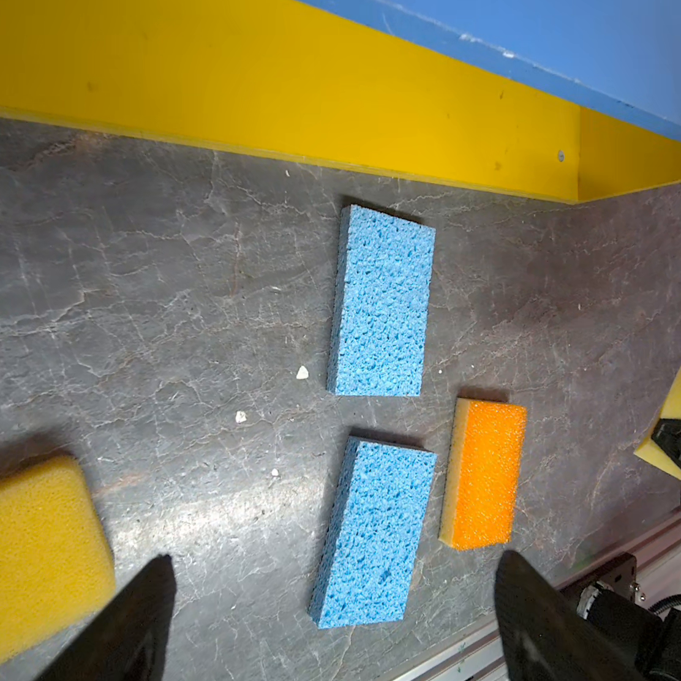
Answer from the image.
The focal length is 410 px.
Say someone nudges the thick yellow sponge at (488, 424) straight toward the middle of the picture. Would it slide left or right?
Left.
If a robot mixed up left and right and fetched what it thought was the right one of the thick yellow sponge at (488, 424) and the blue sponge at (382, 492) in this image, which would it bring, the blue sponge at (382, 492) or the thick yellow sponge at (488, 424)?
The blue sponge.
